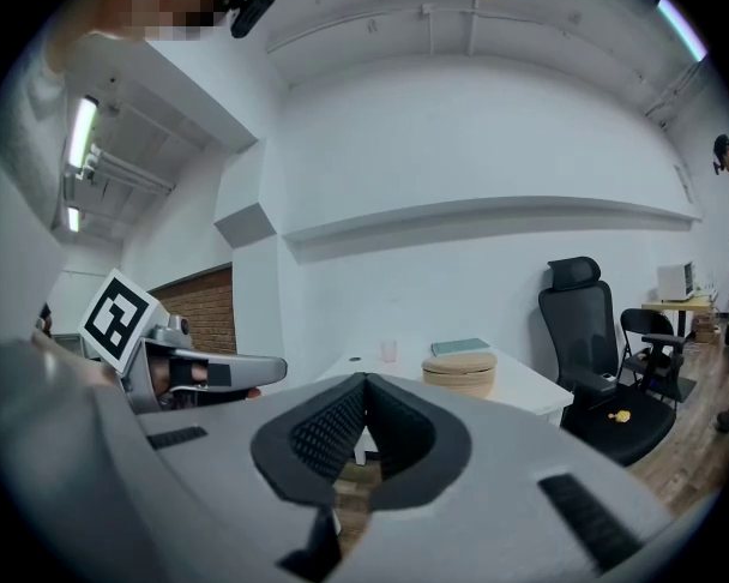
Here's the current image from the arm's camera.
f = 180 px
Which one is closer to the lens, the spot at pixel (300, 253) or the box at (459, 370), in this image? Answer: the box at (459, 370)
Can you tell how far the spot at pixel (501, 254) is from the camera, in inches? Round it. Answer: 33 in
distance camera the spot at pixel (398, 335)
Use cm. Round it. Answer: 97 cm
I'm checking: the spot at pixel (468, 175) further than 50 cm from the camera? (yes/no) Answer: yes
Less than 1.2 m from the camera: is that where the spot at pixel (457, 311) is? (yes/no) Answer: yes
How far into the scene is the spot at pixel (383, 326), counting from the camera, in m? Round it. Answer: 0.99 m
